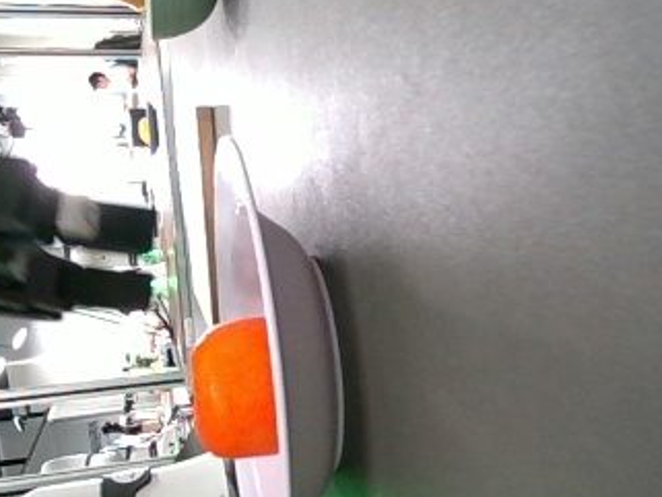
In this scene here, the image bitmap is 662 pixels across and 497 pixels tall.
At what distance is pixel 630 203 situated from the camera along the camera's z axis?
0.126 m

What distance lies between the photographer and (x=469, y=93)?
0.614 ft

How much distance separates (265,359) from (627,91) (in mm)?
237

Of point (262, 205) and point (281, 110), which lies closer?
point (281, 110)

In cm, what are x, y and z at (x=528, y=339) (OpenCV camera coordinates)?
(4.2, 1.9, 16.5)

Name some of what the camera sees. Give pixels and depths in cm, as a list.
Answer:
- orange (234,386): 33.8 cm
- plate (287,341): 29.3 cm

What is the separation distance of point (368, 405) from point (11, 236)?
0.212 m

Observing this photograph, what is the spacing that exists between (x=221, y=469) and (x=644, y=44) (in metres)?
0.897

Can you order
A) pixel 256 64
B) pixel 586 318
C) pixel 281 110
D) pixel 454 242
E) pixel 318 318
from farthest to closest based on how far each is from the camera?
pixel 256 64 → pixel 281 110 → pixel 318 318 → pixel 454 242 → pixel 586 318

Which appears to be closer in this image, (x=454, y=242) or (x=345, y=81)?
(x=454, y=242)

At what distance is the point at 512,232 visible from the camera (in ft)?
0.554

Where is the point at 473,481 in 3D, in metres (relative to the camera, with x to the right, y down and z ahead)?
(0.037, 0.060, 0.200)

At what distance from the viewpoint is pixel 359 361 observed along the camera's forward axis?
30.6 cm

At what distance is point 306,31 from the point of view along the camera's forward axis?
0.358 meters

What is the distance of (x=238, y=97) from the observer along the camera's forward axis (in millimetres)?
591

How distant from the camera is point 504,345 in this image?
177mm

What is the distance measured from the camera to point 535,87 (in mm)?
156

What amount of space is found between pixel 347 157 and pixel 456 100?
108 millimetres
